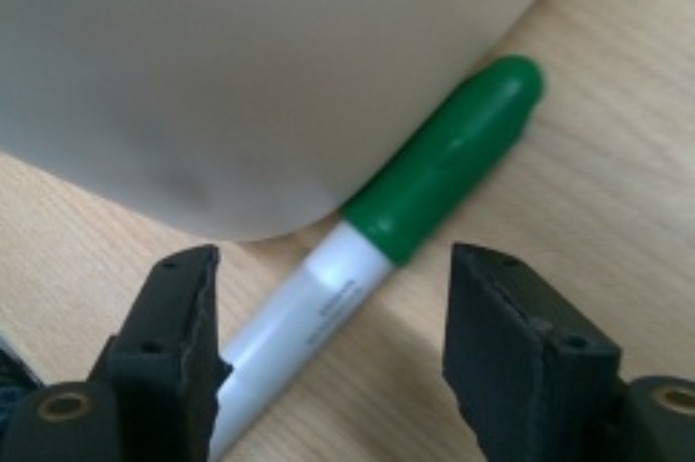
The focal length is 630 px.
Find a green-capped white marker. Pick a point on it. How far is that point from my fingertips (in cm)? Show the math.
Where the fingertips would meet: pixel (329, 285), depth ~ 11.2 cm
Green-capped white marker: pixel (432, 173), depth ~ 11.7 cm
Ahead = object depth - fingertip depth = 11.7 - 11.2 = 0.5 cm
Right of the fingertips ~ 2.0 cm
Down from the fingertips ~ -2.1 cm
Straight-line distance = sqrt(ahead**2 + right**2 + down**2) = sqrt(0.5**2 + 2.0**2 + (-2.1)**2) = 2.9 cm
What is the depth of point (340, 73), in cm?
9.0
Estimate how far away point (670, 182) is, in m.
0.120
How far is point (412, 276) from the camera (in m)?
0.129
